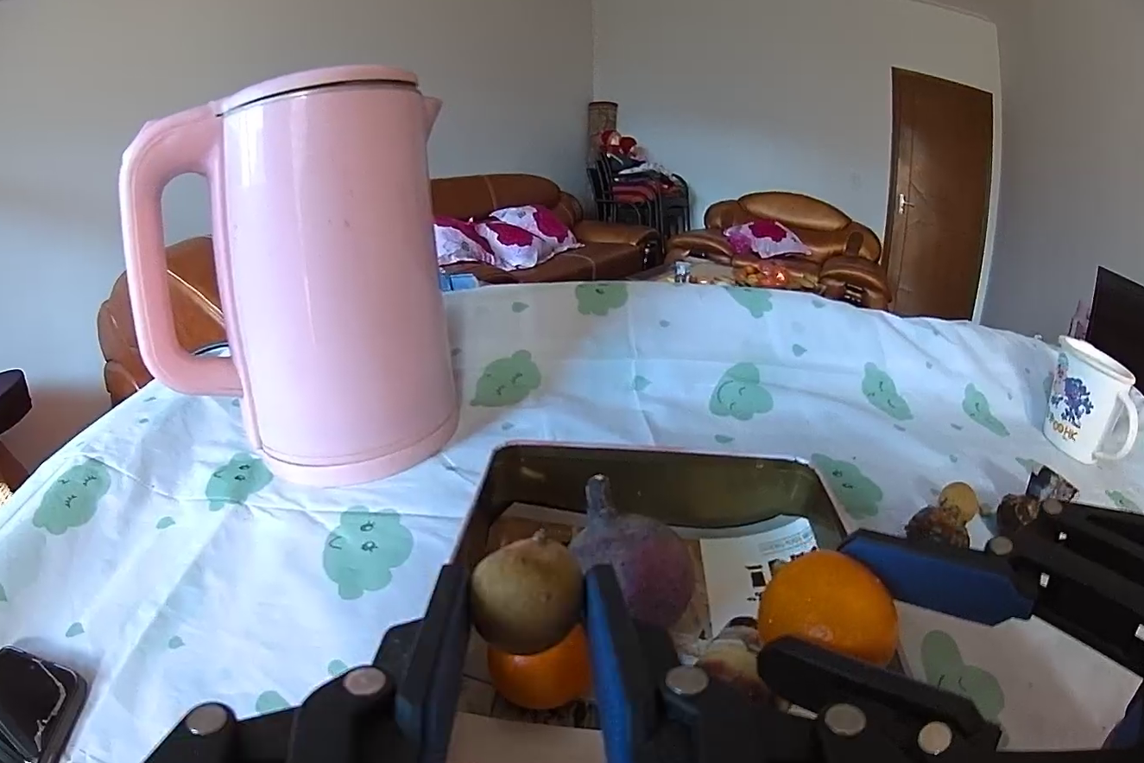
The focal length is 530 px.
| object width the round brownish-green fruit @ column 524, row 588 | 1 inch |
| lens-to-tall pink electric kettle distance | 9 inches |
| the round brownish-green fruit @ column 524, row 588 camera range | 4 inches |
